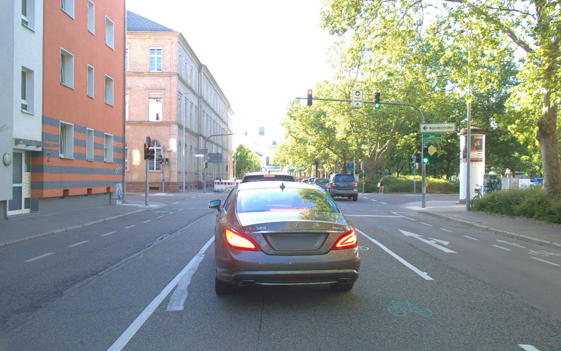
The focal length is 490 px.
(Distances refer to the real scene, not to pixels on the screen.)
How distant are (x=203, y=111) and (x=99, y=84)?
114ft

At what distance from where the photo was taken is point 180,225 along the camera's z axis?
16.1m

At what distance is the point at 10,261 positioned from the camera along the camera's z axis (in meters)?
9.24

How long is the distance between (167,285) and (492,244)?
841 cm

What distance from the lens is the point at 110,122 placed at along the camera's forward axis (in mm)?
24996

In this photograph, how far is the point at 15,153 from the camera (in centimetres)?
1608

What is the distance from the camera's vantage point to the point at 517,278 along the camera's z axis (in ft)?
25.5

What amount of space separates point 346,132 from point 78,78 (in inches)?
1398

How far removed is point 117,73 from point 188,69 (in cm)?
2423

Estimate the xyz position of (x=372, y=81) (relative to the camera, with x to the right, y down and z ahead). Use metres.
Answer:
(8.41, -8.16, 45.07)

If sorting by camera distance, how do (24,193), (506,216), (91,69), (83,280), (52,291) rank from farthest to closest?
(91,69), (506,216), (24,193), (83,280), (52,291)

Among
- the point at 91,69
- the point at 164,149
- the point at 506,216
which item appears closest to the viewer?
the point at 506,216

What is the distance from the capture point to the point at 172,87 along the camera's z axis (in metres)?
44.2

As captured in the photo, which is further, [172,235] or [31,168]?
[31,168]

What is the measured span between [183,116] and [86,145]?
2301cm

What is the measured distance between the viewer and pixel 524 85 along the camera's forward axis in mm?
17009

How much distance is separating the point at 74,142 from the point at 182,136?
26.4 m

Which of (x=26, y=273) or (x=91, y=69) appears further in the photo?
(x=91, y=69)

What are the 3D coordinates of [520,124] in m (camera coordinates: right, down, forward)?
(8.57, -1.74, 17.53)

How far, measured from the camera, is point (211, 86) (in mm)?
65421

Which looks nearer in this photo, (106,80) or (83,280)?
(83,280)

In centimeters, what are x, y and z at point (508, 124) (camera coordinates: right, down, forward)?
(831, -176, 1788)

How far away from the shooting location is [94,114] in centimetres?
2287
